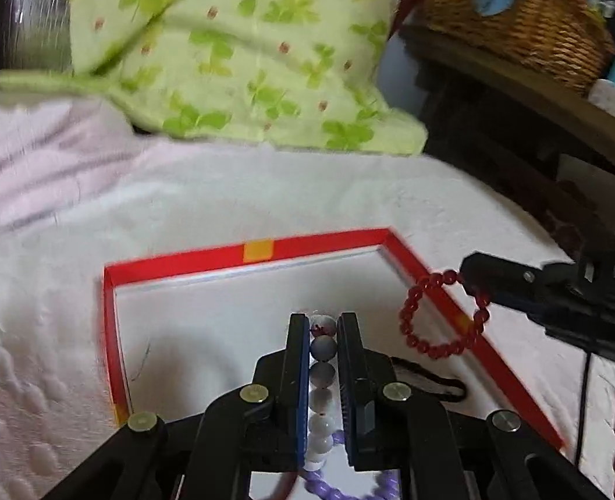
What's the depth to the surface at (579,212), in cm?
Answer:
65.9 centimeters.
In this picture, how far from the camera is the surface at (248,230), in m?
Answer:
0.355 meters.
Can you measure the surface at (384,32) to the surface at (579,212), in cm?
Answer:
63.6 centimeters.
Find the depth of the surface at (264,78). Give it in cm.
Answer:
61.4 centimeters.
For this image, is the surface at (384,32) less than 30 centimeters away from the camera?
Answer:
No.
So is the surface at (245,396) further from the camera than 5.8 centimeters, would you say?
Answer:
Yes.
